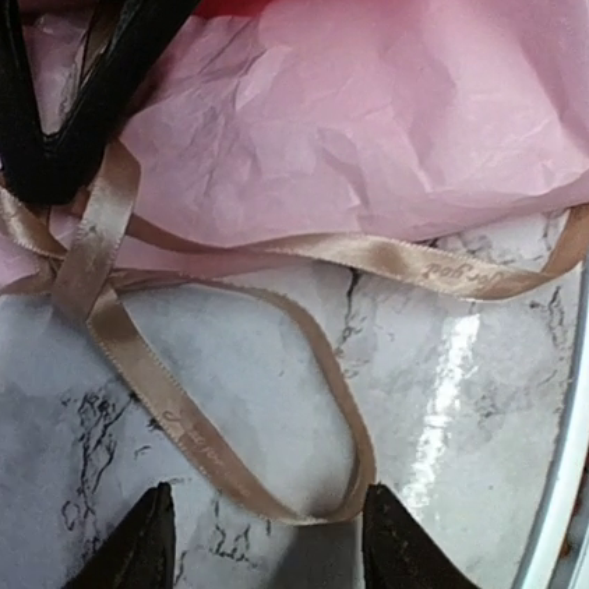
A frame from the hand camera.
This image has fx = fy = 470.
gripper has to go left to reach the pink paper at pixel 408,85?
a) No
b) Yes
a
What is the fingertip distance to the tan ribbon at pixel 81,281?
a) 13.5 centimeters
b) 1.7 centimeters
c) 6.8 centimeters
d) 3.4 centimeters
c
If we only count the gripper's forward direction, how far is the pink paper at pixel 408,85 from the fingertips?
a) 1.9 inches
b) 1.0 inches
a
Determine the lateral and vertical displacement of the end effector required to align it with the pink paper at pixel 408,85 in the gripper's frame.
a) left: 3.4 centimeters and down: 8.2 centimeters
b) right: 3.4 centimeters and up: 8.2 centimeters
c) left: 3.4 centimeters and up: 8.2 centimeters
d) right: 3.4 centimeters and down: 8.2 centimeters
b
